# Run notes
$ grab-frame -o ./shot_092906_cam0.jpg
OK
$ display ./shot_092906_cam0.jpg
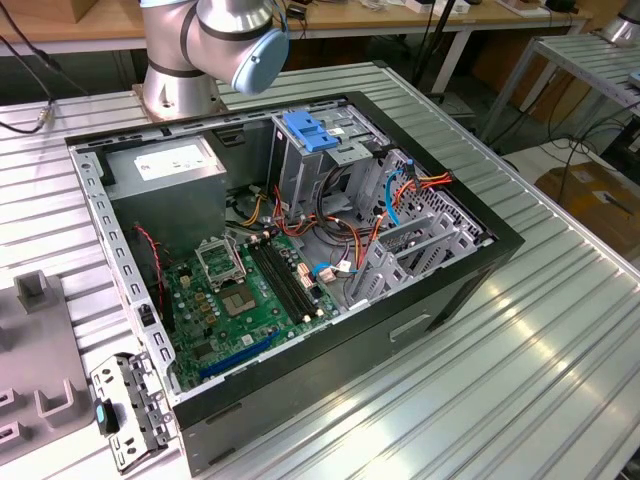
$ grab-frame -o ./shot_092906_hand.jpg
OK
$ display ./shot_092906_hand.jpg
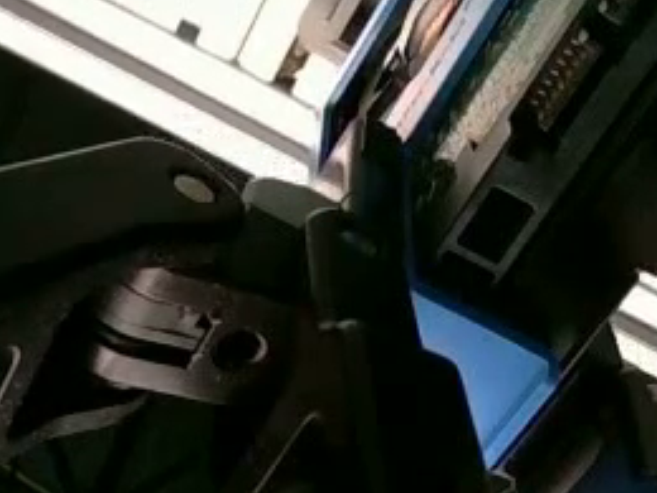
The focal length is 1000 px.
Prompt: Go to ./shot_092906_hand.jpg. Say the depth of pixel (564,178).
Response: 5.2 inches from the camera.

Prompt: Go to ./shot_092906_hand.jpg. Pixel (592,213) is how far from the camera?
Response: Roughly 5.2 inches.

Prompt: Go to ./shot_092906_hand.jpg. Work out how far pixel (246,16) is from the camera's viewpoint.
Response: Roughly 14.9 inches from the viewpoint.

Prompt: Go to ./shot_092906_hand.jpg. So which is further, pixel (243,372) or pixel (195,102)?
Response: Pixel (195,102) is deeper.

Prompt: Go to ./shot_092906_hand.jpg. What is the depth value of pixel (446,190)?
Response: Approximately 5.6 inches.

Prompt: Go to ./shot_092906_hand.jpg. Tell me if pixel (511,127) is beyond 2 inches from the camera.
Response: yep

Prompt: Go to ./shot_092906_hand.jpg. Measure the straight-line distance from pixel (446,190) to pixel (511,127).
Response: It comes to 0.6 inches.

